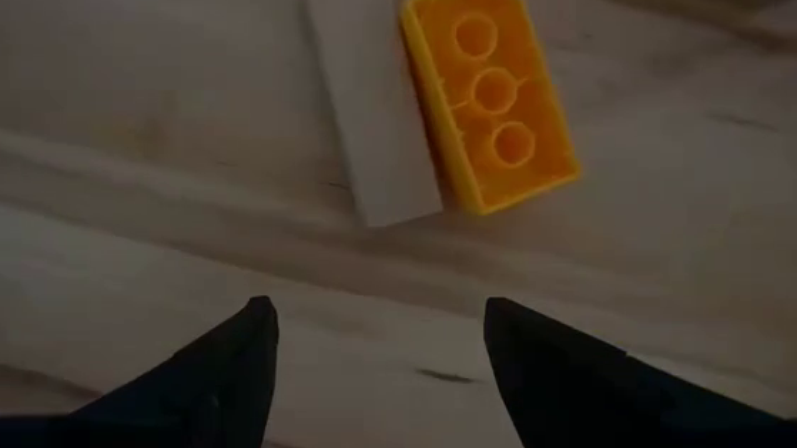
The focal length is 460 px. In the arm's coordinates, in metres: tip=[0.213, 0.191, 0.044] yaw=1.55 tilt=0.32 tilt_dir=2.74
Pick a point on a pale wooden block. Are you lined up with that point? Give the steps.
Pale wooden block: at (351, 2)
Going straight down, the gripper lands at: (357, 286)
Error right in the picture ~ -0.003 m
Error up in the picture ~ 0.091 m
Picture right, in the arm's axes = (cos(yaw), sin(yaw)) = (cos(1.55), sin(1.55)) = (0.021, 1.000)
Picture up, in the arm's axes = (-sin(yaw), cos(yaw)) = (-1.000, 0.021)
Move = error right * picture right + error up * picture up = -0.003 * (0.021, 1.000) + 0.091 * (-1.000, 0.021) = (-0.091, -0.001) m
Target = tip + move = (0.213, 0.191) + (-0.091, -0.001) = (0.122, 0.190) m
Distance to move = sqrt((-0.091)**2 + (-0.001)**2) = 0.091 m
Lined up (within 0.02 m)? 0.091 >= 0.02, so no
